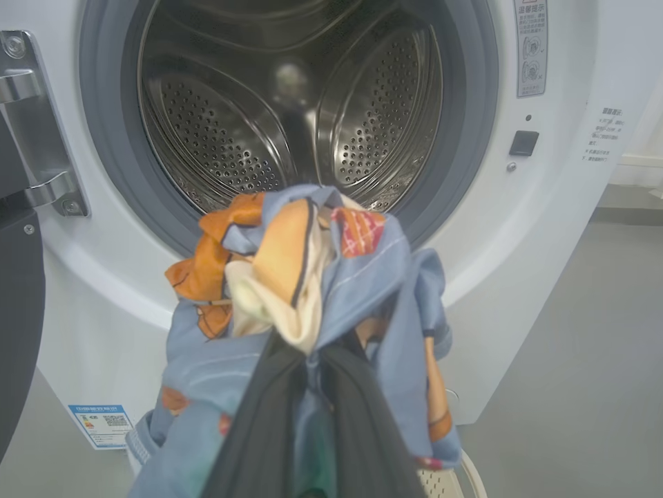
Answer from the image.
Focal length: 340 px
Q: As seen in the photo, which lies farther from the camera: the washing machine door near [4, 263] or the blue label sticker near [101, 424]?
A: The blue label sticker is the more distant one.
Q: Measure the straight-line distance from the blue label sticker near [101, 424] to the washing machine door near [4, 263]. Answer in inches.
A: I'd say 12.7 in.
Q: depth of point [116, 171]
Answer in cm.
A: Roughly 28.3 cm.
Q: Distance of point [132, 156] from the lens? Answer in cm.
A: Looks like 28.0 cm.
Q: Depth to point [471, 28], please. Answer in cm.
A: Close to 26.1 cm.
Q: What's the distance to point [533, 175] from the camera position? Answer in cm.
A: 33.3 cm, roughly.
